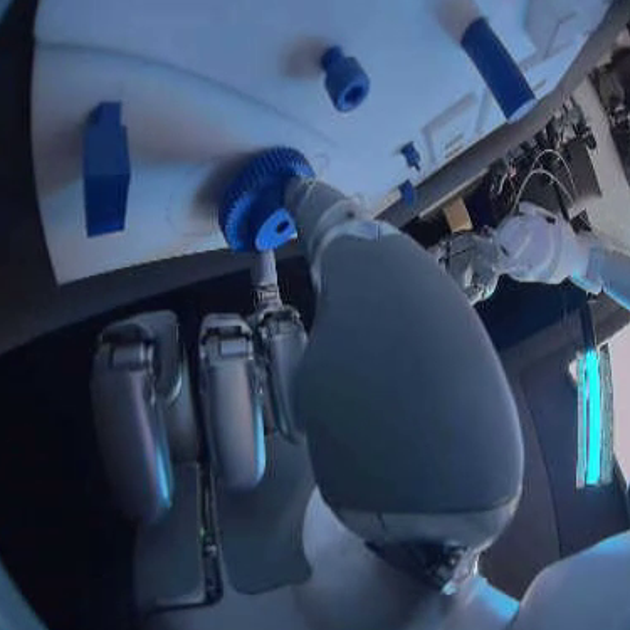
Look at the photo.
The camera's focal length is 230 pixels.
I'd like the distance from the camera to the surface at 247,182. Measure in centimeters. about 10.5 centimeters
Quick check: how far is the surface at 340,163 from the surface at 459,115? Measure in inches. about 4.4 inches
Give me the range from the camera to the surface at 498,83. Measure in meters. about 0.054 meters
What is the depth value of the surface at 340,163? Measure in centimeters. about 15.0 centimeters
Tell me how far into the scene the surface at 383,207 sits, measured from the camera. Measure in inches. about 13.5 inches
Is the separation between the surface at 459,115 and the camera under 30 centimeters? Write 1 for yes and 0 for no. 1
